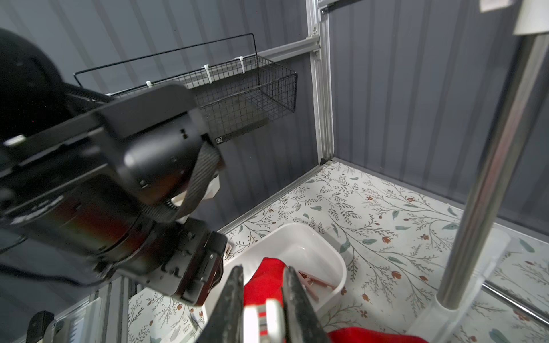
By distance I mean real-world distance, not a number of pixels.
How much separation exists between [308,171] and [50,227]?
692 millimetres

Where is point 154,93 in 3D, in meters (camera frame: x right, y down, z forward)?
(-0.060, -0.038, 0.103)

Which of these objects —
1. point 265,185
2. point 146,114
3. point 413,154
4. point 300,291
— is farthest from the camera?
point 265,185

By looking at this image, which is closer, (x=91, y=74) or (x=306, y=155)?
(x=91, y=74)

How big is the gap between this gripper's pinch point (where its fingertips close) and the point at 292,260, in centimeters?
36.7

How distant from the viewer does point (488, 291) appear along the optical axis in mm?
284

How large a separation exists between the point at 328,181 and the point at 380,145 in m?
0.181

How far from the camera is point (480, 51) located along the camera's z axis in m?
0.346

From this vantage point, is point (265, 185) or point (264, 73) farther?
point (265, 185)

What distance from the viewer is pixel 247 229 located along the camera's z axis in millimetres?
535

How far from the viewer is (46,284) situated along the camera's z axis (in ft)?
1.376

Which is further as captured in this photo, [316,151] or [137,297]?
[316,151]

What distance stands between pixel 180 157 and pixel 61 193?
6.0cm

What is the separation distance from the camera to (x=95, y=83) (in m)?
0.361

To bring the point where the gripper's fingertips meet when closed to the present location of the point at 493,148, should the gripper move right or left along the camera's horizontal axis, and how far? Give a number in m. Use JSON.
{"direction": "right", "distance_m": 0.190}

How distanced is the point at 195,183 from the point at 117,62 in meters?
0.399

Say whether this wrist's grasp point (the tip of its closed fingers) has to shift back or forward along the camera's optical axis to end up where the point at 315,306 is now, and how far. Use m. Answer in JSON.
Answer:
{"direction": "back", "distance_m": 0.025}

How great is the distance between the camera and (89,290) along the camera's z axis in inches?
18.39

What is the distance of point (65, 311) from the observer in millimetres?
448

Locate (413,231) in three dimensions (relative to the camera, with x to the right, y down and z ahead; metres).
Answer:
(0.326, 0.128, 0.422)

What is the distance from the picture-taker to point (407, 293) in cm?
32.9

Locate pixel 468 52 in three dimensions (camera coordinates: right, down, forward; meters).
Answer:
(0.380, -0.203, 0.359)

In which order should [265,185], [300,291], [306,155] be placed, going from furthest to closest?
[306,155] → [265,185] → [300,291]

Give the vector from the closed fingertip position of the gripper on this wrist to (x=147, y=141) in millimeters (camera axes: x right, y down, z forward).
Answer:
(-67, -65, 12)

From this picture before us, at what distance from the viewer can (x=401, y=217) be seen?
1.496 ft

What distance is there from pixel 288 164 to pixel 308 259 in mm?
334

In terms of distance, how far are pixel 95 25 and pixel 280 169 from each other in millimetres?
539
